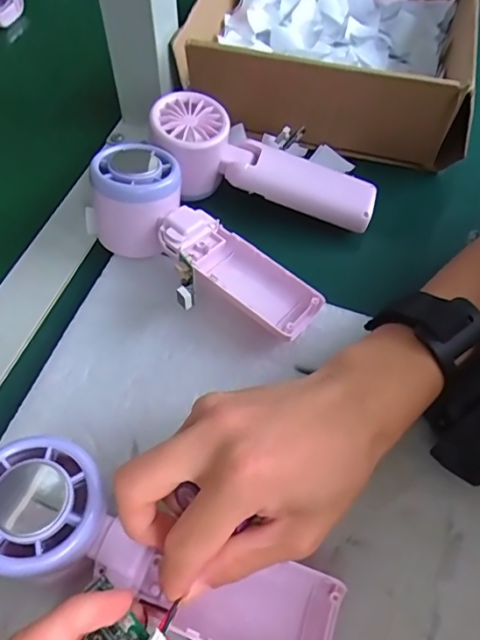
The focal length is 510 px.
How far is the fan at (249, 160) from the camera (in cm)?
36.9
